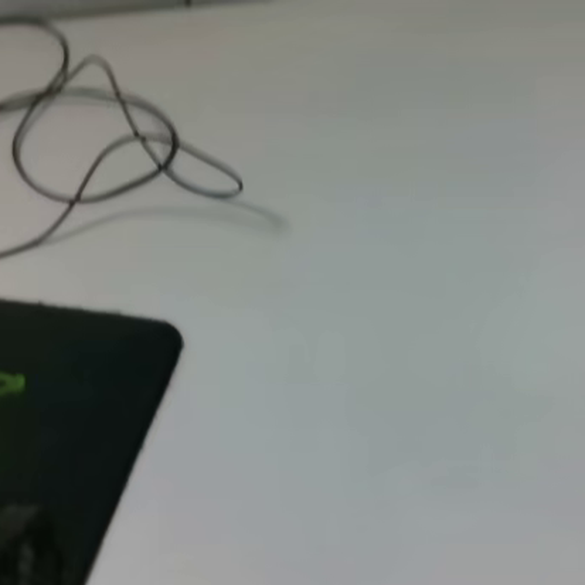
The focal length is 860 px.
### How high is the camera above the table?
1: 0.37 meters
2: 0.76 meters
1

